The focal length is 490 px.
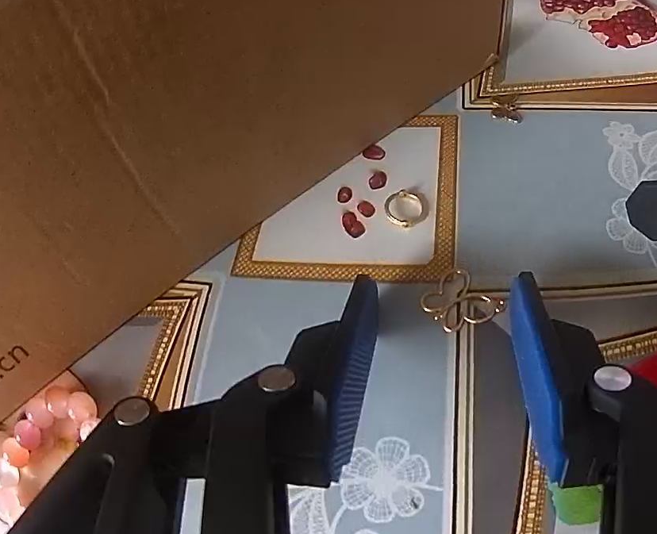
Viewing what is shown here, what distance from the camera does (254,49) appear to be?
110 millimetres

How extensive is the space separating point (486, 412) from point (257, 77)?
4.02 inches

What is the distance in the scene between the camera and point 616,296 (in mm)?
120

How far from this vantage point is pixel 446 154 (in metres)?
0.16

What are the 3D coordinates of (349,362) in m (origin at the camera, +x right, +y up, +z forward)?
(0.004, -0.019, 0.095)

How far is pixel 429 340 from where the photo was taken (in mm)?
128

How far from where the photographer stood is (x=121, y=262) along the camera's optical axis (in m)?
0.13

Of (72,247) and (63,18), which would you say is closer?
(63,18)

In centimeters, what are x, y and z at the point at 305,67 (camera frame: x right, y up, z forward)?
(-0.8, 5.3, 12.3)

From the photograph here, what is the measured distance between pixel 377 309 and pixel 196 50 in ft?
0.26

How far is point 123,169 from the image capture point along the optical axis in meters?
0.11

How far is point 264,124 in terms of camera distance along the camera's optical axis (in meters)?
0.13

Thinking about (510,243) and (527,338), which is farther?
(510,243)

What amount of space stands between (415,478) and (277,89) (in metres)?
0.10

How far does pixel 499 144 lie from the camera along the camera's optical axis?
15.5 cm

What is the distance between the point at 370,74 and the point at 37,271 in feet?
0.37

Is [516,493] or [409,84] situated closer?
[516,493]
